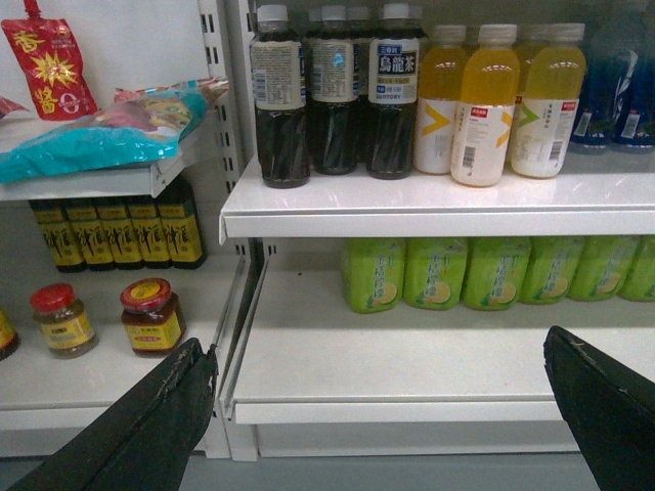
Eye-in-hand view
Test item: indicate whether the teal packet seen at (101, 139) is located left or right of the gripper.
left
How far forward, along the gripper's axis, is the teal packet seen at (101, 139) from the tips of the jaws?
0.352 m
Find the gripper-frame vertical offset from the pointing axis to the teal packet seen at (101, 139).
0.047 m down
